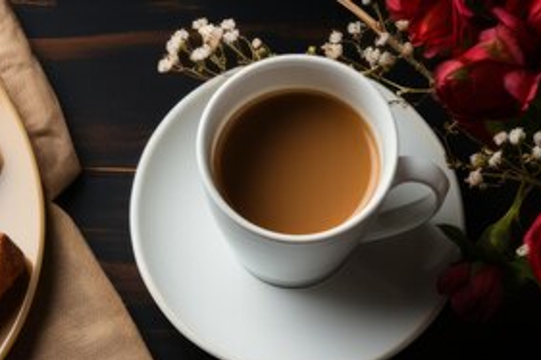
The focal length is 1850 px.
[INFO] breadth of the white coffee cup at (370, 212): 85 millimetres
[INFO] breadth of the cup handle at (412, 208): 21 millimetres
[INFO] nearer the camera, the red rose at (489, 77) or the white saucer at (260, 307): the red rose
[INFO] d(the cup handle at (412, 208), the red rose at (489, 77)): 87 millimetres
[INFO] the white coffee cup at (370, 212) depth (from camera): 737 millimetres
